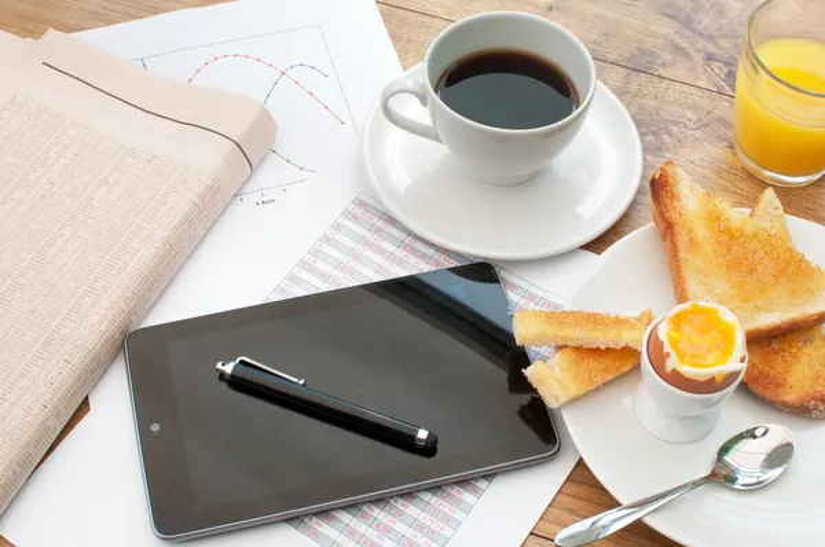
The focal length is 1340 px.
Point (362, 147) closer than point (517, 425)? no
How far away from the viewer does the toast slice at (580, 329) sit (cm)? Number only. 64.8
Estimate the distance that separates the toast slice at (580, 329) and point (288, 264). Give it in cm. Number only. 17.0
